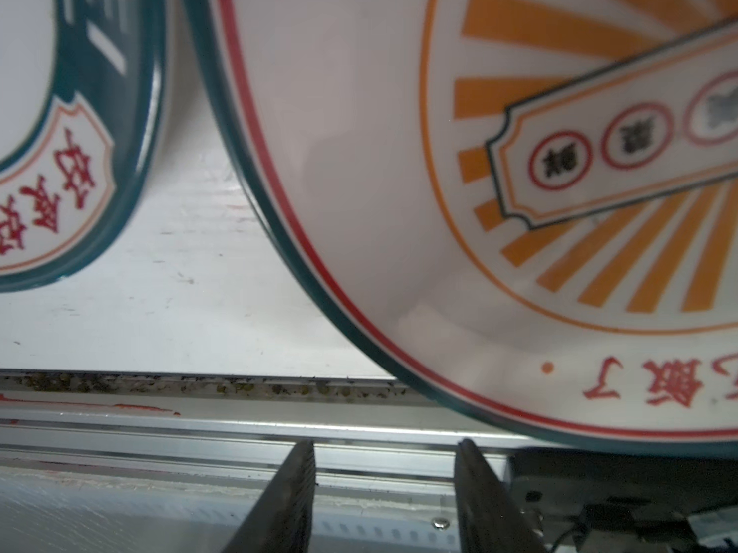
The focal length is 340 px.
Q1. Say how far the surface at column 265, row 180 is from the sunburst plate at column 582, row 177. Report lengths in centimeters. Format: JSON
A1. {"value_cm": 6}

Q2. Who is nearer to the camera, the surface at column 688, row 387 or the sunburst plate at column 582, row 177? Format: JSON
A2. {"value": "sunburst plate at column 582, row 177"}

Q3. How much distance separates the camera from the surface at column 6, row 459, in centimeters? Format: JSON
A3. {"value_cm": 24}

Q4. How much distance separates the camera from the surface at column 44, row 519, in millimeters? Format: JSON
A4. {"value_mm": 309}

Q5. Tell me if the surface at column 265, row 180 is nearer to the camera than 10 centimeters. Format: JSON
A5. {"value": true}

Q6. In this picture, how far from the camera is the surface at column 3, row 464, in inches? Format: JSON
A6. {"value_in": 9}

